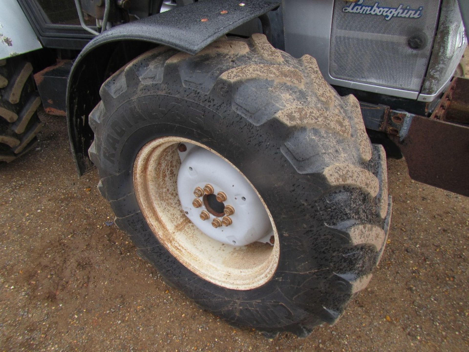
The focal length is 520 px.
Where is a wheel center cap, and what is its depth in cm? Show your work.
Pixel: (220, 198)
Edge pixels: (178, 148), (267, 241)
Size in the image = sqrt((267 - 178)^2 + (241 - 148)^2) = 129 px
Actual size ≈ 45.9 cm
Depth = focal length * actual size / size in the image = 520 * 45.9 / 129 = 185.0 cm
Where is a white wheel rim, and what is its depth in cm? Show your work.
Pixel: (194, 231)
Edge pixels: (142, 148), (266, 281)
Size in the image = sqrt((266 - 142)^2 + (281 - 148)^2) = 182 px
Actual size ≈ 68.6 cm
Depth = focal length * actual size / size in the image = 520 * 68.6 / 182 = 196.0 cm
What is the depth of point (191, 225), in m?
2.075
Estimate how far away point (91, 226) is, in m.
2.491
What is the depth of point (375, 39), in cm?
174.6
